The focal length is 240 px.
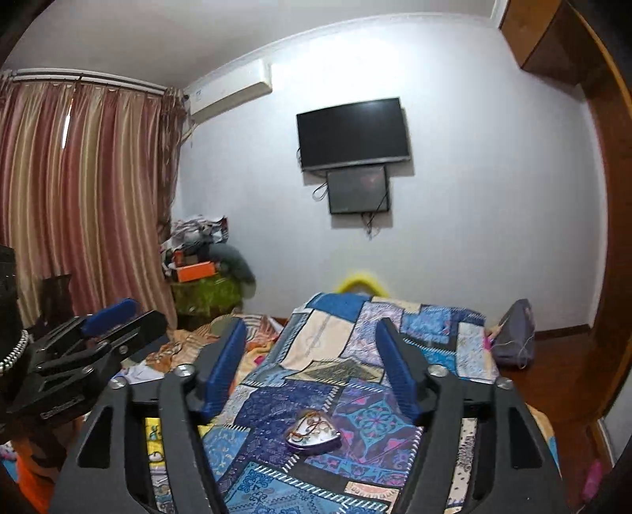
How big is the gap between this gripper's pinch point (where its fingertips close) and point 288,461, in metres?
0.37

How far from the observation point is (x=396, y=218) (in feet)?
4.88

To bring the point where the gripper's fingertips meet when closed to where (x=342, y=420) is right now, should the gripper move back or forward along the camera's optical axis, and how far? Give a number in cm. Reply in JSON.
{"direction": "forward", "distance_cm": 28.2}

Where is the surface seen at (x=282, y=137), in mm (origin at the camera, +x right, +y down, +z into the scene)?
(-195, -938, 1667)

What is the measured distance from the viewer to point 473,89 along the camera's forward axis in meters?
1.04

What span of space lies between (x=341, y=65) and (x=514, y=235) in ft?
5.54

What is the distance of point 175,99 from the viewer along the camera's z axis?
1807 millimetres

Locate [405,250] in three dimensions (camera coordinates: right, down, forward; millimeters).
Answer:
(634, -70, 1510)

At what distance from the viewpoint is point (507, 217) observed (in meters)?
1.17

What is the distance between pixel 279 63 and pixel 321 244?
1.57 metres

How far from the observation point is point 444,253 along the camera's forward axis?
1403 mm

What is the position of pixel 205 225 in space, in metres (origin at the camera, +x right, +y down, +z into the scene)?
(-0.798, -0.277, 1.775)

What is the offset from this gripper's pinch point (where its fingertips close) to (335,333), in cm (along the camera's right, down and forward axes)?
(9.9, 22.0, 72.1)

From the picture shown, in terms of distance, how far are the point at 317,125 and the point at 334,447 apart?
1.69 m

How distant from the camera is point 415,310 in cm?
89.1

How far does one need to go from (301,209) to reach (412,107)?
42.36 inches

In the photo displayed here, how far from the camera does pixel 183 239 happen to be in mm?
1787

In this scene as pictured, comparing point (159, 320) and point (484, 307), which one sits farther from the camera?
point (484, 307)

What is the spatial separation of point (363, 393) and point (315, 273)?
52.79 inches

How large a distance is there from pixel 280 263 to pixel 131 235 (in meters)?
1.28

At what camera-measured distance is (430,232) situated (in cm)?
141.7

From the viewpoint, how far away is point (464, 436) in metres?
0.30

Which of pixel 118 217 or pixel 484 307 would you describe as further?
pixel 118 217

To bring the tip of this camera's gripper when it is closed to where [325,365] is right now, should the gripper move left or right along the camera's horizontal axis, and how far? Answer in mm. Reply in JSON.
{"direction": "right", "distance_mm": 51}

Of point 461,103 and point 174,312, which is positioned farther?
point 174,312

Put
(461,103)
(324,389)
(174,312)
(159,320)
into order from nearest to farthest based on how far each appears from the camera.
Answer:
1. (159,320)
2. (324,389)
3. (461,103)
4. (174,312)

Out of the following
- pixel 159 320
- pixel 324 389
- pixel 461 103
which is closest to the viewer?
pixel 159 320
